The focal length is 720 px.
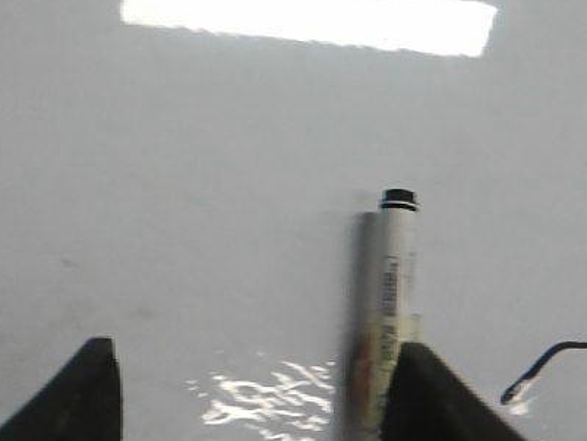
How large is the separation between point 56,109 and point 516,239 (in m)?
0.206

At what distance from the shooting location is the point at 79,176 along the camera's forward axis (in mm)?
269

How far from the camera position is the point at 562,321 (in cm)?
33.5

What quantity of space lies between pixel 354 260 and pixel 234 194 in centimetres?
5.8

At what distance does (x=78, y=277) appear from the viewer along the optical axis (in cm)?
26.6

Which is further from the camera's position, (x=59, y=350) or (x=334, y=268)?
(x=334, y=268)

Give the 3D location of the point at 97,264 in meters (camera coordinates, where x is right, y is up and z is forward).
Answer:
(-0.074, -0.016, 0.269)

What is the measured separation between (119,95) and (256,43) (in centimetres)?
6.2

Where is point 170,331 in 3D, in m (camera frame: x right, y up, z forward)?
(-0.047, -0.042, 0.276)

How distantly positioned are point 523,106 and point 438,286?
9.5 cm

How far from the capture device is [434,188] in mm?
319

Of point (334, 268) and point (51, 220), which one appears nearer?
point (51, 220)

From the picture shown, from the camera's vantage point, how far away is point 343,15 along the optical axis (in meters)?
0.312

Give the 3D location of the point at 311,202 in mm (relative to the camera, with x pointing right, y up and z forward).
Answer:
(7, 7, 299)

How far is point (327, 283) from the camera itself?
298 millimetres

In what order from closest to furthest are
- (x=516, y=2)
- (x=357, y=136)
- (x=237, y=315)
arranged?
(x=237, y=315) < (x=357, y=136) < (x=516, y=2)

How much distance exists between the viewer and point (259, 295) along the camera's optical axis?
0.946 ft

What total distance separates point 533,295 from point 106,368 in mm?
265

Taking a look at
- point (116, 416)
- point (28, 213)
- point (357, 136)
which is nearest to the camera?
point (116, 416)

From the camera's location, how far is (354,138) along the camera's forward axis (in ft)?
1.013

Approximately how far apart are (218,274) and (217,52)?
0.297 ft

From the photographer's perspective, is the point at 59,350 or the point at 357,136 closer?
the point at 59,350

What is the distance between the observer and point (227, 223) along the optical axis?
0.287m
